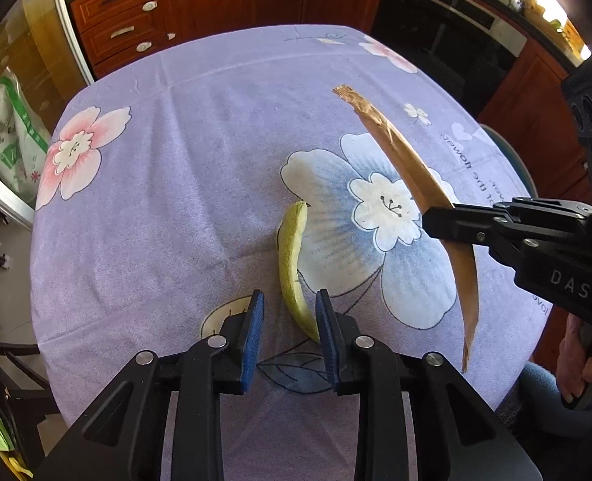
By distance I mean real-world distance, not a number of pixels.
Based on this photo, what's the distance between pixel (237, 77) and pixel (244, 78)? 0.9 centimeters
Based on this photo, what's the distance between pixel (205, 86) and pixel (373, 256)? 24.5 centimeters
Based on this photo, what's the distance between pixel (452, 287) and pixel (106, 299)? 25.1 centimeters
